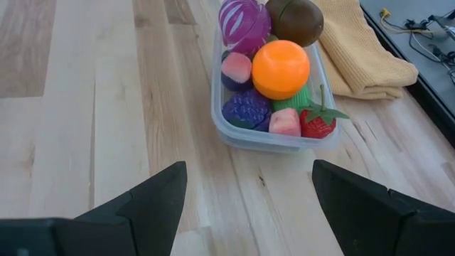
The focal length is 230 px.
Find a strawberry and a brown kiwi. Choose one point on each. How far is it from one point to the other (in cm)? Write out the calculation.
Strawberry: pixel (318, 121), depth ≈ 19.4 cm
Brown kiwi: pixel (296, 14), depth ≈ 22.2 cm
Difference in the image plane ≈ 10.4 cm
Depth difference = 22.2 − 19.4 = 2.8 cm
Total distance = √(difference in the image plane² + depth difference²) = √(10.4² + 2.8²) = 10.8 cm
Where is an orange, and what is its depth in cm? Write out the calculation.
Location: (280, 73)
Edge pixels: (280, 40), (280, 99)
Size in the image = 99 − 40 = 59 px
Real size ≈ 5.2 cm
Distance from the camera = focal length × real size ÷ size in the image = 230 × 5.2 ÷ 59 = 20.3 cm
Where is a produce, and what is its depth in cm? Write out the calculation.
Location: (244, 18)
Edge pixels: (220, 28), (270, 28)
Size in the image = 270 − 220 = 50 px
Real size ≈ 4.8 cm
Distance from the camera = focal length × real size ÷ size in the image = 230 × 4.8 ÷ 50 = 22.1 cm
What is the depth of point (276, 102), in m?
0.226
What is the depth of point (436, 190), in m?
0.272
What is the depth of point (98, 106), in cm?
22.3
